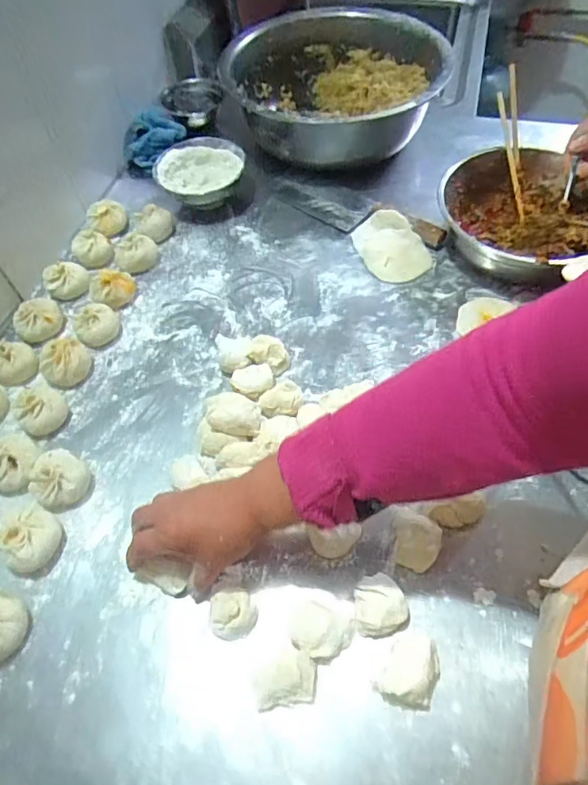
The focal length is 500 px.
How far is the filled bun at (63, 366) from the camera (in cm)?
63.9
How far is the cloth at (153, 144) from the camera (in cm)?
89.2
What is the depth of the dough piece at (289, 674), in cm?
44.6
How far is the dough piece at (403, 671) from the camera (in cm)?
43.9
